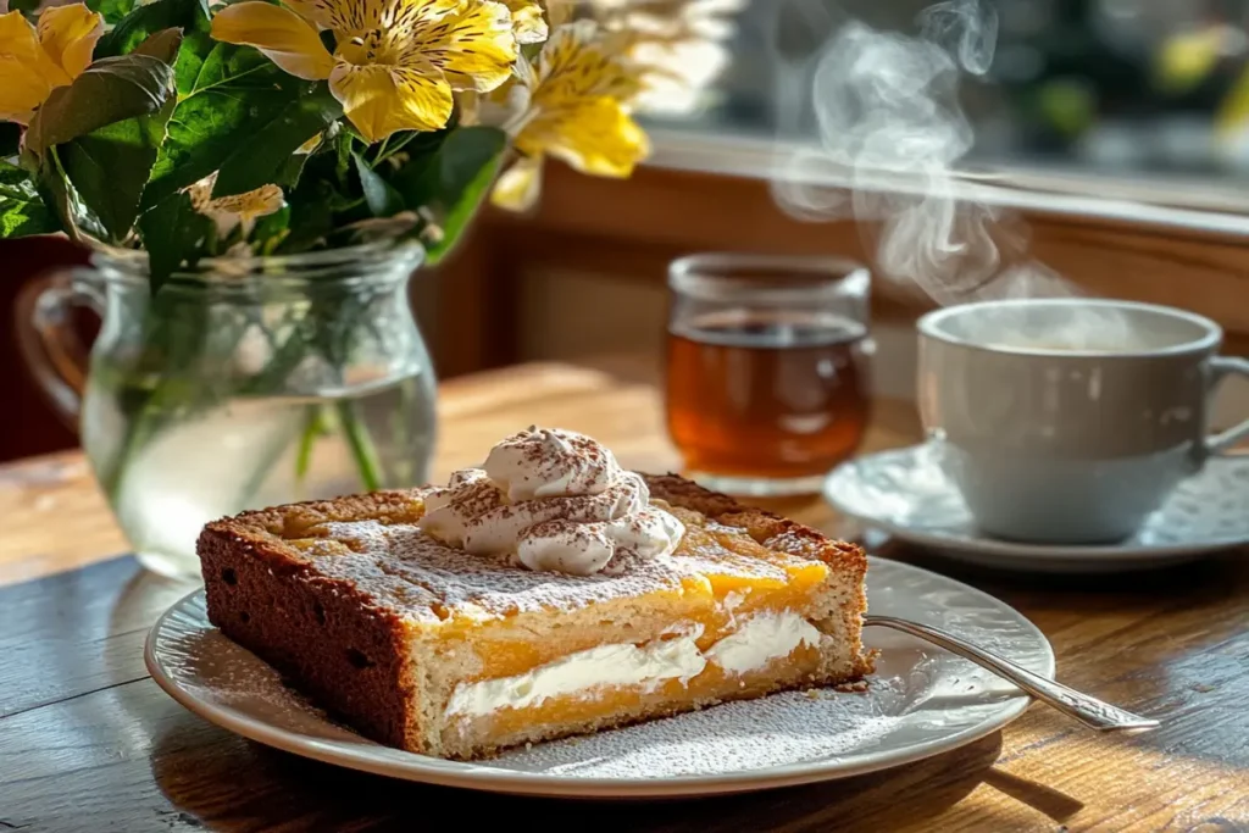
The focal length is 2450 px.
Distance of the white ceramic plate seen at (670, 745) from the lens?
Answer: Its depth is about 599 millimeters.
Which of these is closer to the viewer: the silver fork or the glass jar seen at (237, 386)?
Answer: The silver fork is closer to the camera.
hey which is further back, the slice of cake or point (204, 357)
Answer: Farther: point (204, 357)
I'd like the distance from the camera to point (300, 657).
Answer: About 625 millimeters from the camera.
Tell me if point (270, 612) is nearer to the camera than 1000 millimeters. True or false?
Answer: True.
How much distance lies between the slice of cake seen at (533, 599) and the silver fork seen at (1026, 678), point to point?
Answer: Straight line: 126 millimeters.
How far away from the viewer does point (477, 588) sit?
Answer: It's about 605 millimeters away.
